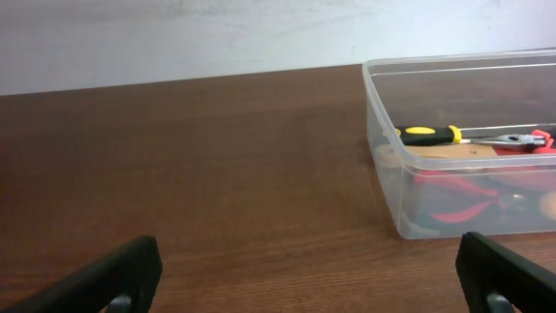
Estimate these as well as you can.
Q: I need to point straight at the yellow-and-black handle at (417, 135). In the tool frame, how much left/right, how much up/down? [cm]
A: The in-plane displacement from the gripper axis to the yellow-and-black handle at (417, 135) amounts to 12 centimetres right and 8 centimetres down.
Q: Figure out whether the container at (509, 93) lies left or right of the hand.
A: Right!
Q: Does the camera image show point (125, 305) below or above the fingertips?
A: In the camera image, point (125, 305) is below the fingertips.
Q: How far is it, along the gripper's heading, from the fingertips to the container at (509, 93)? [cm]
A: 30 centimetres along the approach axis.
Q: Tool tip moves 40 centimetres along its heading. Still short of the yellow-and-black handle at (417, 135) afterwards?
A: nope
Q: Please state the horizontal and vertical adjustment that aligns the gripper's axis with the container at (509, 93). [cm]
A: To line the gripper up with the container at (509, 93) in its own frame, it should move 24 centimetres right and 5 centimetres down.
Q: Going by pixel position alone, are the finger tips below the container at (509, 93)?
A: Yep.
